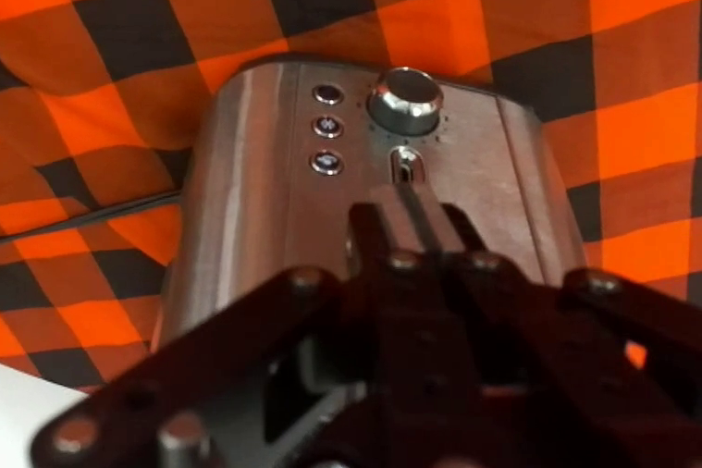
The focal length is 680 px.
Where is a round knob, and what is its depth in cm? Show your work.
Position in the image: (408, 95)
Edge pixels: (372, 93), (439, 110)
Apparent span = sqrt((439 - 372)**2 + (110 - 93)**2) = 69 px
Real span ~ 2.4 cm
Distance from the camera = focal length * real span / apparent span = 680 * 2.4 / 69 = 23.7 cm
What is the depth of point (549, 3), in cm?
26.4
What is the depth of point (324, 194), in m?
0.217
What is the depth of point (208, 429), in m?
0.090
